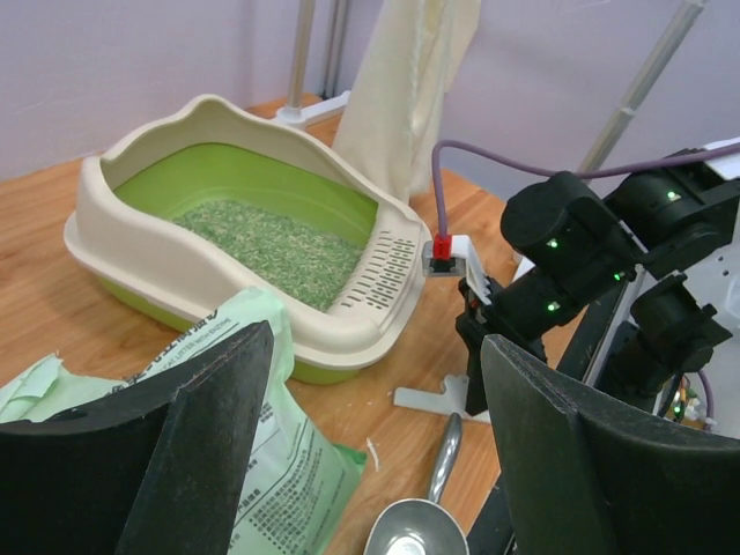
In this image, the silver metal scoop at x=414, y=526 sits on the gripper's right.
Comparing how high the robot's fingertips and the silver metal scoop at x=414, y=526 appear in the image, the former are higher.
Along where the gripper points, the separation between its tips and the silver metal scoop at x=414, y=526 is 6 millimeters.
